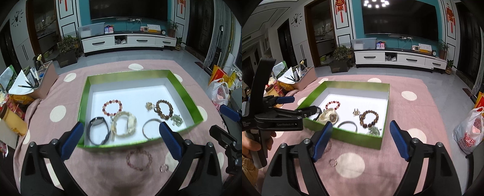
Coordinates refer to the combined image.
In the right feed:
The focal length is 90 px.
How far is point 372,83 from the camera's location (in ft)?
1.085

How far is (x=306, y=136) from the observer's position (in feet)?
0.821

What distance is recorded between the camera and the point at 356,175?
15.8 cm

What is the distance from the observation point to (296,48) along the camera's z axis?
7.063ft

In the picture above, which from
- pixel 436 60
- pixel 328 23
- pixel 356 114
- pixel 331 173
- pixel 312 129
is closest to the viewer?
pixel 331 173

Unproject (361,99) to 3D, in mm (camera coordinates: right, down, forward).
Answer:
(0, 5, 374)

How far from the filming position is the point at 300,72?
0.500m

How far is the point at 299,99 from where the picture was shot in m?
0.430

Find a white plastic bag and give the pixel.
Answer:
(469,134)

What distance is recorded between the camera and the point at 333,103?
0.373 m

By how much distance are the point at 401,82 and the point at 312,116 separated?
0.449 metres

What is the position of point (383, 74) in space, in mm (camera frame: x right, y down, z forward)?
(388, -422, 1586)

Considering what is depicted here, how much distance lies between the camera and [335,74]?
1.781 meters

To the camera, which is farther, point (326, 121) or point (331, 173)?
point (326, 121)

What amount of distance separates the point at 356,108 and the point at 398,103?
16.0cm

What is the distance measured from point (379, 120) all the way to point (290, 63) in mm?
4294

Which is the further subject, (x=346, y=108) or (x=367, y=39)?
(x=367, y=39)

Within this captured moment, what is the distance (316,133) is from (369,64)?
1.917 m
